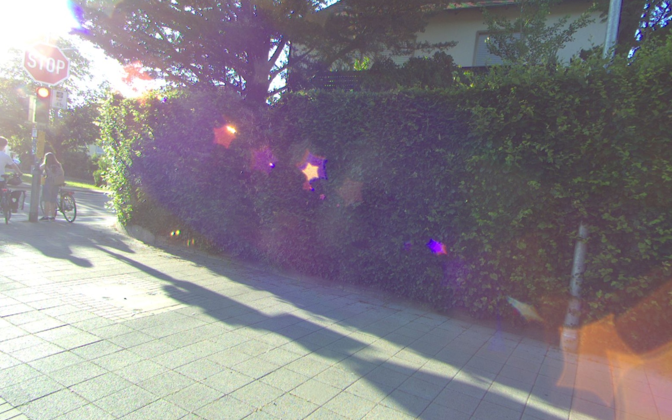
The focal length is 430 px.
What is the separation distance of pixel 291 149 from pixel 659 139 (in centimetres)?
464

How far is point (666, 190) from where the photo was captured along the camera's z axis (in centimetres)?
417

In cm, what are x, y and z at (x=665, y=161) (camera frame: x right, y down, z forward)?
(333, -47, 419)

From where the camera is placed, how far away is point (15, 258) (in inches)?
259

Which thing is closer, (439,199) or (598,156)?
(598,156)

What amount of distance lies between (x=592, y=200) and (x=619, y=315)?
1.22 m

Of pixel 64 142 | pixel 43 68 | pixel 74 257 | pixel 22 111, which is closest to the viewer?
pixel 74 257

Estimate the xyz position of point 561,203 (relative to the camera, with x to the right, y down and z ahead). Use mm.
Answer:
(2529, -65, 4701)

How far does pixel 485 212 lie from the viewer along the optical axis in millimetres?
5168

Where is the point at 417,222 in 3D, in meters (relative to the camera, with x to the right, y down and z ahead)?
(1.09, 0.15, 5.63)

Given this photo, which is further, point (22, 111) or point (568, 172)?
point (22, 111)

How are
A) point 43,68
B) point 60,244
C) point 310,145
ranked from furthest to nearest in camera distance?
point 43,68
point 60,244
point 310,145

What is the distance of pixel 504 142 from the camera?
4949mm

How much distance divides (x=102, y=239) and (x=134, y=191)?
113 centimetres

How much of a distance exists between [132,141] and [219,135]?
2435mm

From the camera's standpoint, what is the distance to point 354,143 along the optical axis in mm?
6034

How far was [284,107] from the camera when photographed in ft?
22.2

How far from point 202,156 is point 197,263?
70.2 inches

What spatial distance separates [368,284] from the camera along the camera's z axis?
6147mm

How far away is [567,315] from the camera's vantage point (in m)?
4.69

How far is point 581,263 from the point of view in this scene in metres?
4.62

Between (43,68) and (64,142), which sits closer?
(43,68)

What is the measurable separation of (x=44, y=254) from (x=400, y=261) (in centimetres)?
568
